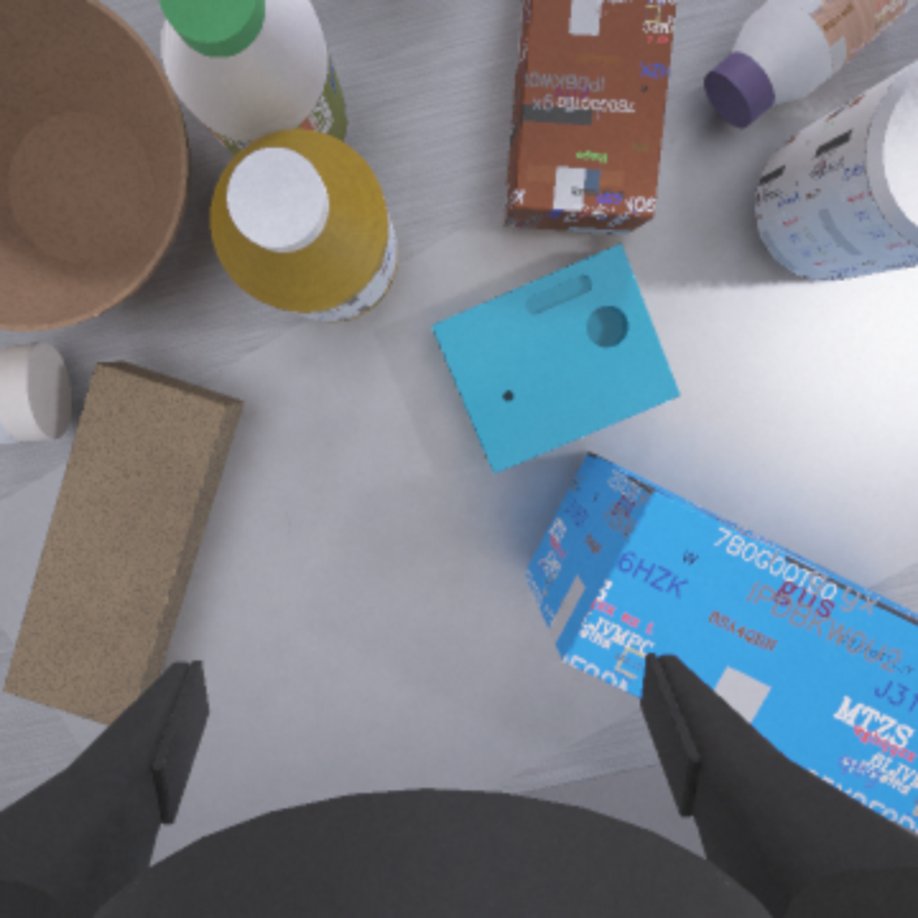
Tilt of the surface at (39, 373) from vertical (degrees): 1°
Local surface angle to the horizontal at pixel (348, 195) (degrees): 57°
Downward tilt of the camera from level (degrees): 83°
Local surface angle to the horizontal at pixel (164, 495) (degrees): 0°
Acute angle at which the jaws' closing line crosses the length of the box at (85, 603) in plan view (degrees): 70°
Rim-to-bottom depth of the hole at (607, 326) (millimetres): 12 millimeters
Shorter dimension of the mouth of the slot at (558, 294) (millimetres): 9 millimeters
